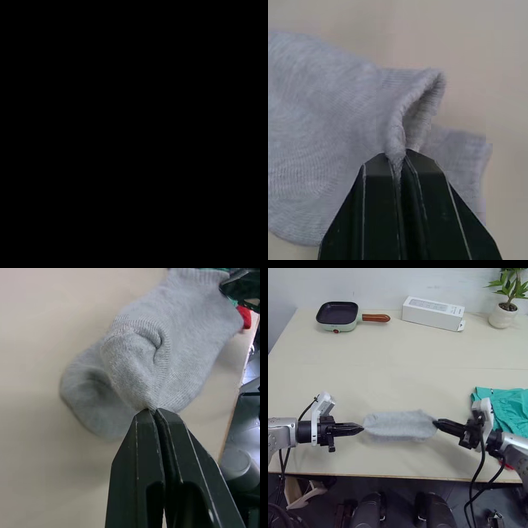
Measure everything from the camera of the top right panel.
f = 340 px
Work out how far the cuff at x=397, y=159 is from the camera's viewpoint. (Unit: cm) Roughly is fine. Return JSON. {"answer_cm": 9}
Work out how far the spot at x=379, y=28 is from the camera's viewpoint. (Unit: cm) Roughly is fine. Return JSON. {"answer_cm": 32}
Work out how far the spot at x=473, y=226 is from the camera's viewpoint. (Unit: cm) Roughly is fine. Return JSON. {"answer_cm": 7}
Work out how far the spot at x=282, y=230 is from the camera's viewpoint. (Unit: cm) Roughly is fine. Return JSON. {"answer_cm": 13}
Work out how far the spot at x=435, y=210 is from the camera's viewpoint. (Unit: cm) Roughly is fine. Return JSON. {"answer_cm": 7}
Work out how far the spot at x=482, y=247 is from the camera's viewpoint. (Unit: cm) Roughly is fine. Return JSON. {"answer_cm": 6}
